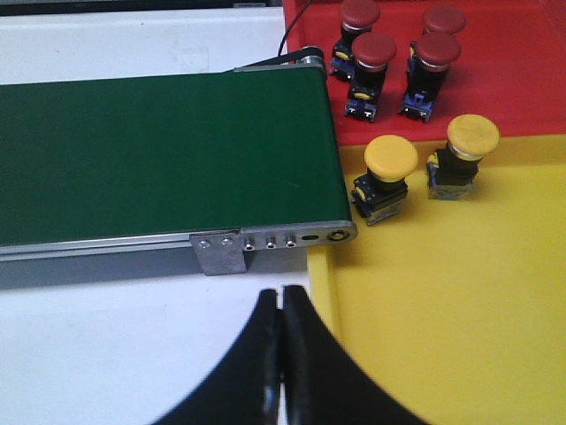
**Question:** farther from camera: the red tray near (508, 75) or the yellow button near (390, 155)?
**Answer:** red tray

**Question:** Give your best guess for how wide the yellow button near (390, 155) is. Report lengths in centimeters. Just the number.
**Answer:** 3.6

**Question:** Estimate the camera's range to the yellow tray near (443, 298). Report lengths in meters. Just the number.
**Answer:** 0.335

